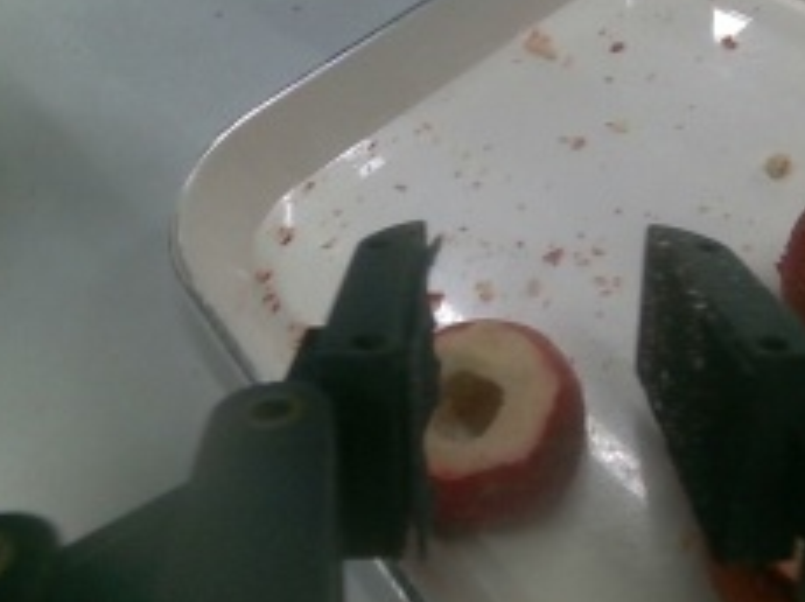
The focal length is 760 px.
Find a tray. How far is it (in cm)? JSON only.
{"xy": [712, 50], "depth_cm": 16.3}
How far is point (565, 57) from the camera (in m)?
0.170
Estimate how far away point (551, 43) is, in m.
0.173
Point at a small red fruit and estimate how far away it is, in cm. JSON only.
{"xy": [502, 442], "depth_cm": 9.3}
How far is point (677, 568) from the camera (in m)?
0.104
